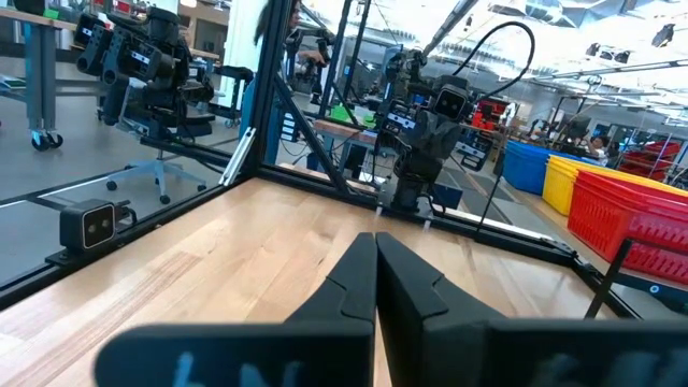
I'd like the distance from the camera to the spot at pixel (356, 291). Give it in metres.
Roughly 0.067m.
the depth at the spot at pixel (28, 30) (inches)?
Somewhere near 117.7in.
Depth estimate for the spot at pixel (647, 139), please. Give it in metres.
4.617m.
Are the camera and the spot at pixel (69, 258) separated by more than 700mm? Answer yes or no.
no
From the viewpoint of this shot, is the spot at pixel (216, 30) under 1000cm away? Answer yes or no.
yes
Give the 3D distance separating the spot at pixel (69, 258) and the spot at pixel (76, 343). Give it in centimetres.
They're about 12.7cm apart.
